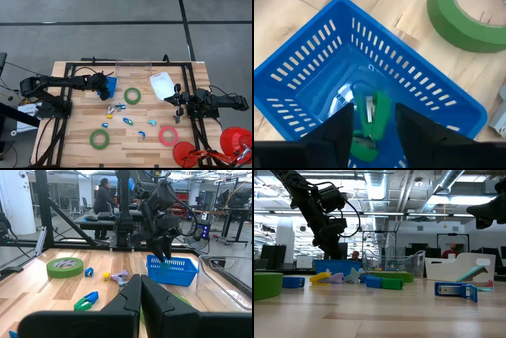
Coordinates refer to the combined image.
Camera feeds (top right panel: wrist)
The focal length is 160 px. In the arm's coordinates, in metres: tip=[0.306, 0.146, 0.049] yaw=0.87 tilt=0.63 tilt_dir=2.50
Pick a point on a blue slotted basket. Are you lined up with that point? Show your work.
Blue slotted basket: at (301, 76)
Going straight down, the gripper lands at: (373, 115)
Gap right in the image: about -0.072 m
Gap up in the image: about 0.039 m
Image right, in the arm's axes = (cos(yaw), sin(yaw)) = (cos(0.87), sin(0.87)) = (0.645, 0.764)
Image up, in the arm's axes = (-sin(yaw), cos(yaw)) = (-0.764, 0.645)
Move = gap right * image right + gap up * image up = -0.072 * (0.645, 0.764) + 0.039 * (-0.764, 0.645) = (-0.076, -0.030) m
Goal = tip + move = (0.306, 0.146) + (-0.076, -0.030) = (0.230, 0.116) m
Distance to move = sqrt((-0.076)^2 + (-0.030)^2) = 0.082 m
Lined up (within 0.02 m)? 0.082 >= 0.02, so no
